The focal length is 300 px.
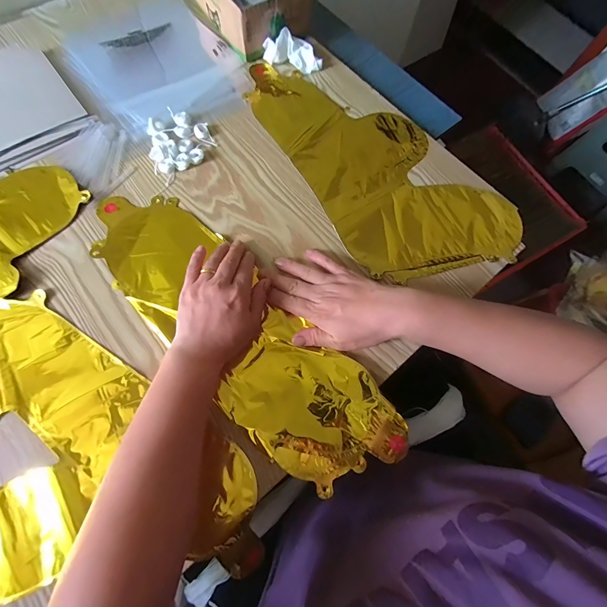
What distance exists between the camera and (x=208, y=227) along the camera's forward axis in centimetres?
39.3

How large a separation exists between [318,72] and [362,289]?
15.85 inches

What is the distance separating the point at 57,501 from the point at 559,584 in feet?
1.33

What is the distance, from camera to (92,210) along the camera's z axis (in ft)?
1.29

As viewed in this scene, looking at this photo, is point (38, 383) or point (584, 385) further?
point (38, 383)

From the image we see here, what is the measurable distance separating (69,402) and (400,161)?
51.2 cm

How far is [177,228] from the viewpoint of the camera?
15.30 inches

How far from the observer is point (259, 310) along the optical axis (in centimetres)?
34.2

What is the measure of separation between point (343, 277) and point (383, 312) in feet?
0.21

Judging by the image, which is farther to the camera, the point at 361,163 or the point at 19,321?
the point at 361,163

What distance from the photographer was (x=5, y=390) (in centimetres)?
31.7

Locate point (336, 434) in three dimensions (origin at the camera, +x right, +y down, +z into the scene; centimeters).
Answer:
(3.4, 13.7, 31.7)

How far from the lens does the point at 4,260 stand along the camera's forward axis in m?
0.36

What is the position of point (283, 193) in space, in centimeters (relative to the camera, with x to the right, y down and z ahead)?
(-2.8, -15.2, 41.8)

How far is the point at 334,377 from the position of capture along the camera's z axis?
0.33 m

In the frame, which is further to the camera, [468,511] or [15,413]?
[15,413]

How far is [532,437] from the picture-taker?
64.8cm

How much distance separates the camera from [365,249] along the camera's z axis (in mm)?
396

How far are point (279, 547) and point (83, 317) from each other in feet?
1.22

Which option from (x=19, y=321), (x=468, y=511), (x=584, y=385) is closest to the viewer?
(x=468, y=511)

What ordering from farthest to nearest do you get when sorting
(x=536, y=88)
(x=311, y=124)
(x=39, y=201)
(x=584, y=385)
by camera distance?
(x=536, y=88), (x=311, y=124), (x=39, y=201), (x=584, y=385)

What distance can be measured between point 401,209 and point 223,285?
10.42 inches

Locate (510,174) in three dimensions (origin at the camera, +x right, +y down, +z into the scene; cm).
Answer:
(57.3, -35.8, 84.0)
